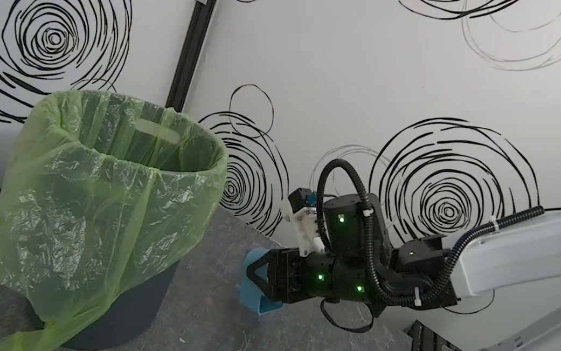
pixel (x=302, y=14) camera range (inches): 30.0
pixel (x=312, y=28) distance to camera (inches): 29.8
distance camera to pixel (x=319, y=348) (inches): 23.5
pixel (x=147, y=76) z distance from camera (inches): 32.3
